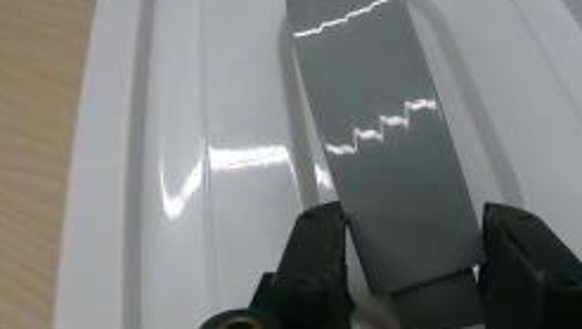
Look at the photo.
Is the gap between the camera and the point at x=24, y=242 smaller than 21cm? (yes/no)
no
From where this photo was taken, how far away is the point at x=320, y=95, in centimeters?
13.7cm
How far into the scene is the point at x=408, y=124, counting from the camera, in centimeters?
12.3cm
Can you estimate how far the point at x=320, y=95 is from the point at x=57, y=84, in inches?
11.5in
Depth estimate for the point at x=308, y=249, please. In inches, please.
3.5in
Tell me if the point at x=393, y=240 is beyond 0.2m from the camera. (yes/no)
no
